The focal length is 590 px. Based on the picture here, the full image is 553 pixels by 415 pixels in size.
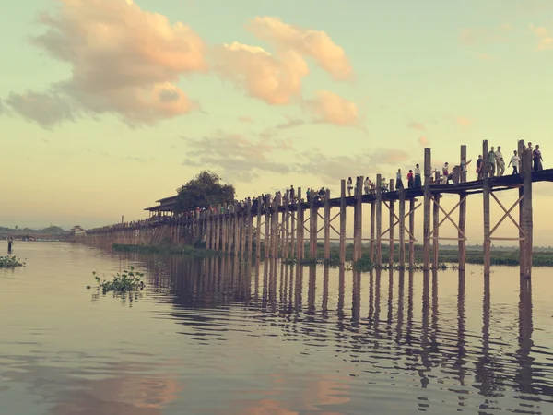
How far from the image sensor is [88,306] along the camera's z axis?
52.3 feet

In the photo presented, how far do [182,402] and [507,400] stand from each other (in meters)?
4.01

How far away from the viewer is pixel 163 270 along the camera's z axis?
32.8 meters

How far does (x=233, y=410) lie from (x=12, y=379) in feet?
10.5

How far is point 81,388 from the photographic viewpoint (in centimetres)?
759

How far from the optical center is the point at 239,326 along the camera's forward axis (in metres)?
13.0

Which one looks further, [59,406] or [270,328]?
[270,328]

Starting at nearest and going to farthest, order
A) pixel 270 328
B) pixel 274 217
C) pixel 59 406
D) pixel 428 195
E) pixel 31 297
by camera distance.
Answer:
pixel 59 406 < pixel 270 328 < pixel 31 297 < pixel 428 195 < pixel 274 217

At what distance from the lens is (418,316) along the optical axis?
15.0m

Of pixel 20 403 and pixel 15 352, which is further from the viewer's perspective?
pixel 15 352

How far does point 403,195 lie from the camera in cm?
3356

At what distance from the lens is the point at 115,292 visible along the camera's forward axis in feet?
64.6

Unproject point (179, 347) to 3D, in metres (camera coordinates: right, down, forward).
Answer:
(-1.70, 2.44, 10.38)

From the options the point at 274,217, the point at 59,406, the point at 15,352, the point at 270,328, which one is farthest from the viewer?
the point at 274,217

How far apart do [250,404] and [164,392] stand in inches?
45.8

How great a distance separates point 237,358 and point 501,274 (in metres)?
28.2

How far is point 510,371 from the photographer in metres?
9.01

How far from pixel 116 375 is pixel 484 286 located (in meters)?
19.5

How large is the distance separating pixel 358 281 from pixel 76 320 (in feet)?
48.3

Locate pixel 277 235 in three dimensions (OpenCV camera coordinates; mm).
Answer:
(113, 2303, 48594)

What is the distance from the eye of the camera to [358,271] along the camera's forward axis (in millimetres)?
32344

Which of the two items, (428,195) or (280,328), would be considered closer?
(280,328)

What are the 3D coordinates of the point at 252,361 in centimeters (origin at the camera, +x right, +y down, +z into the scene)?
(-37, 244, 942)
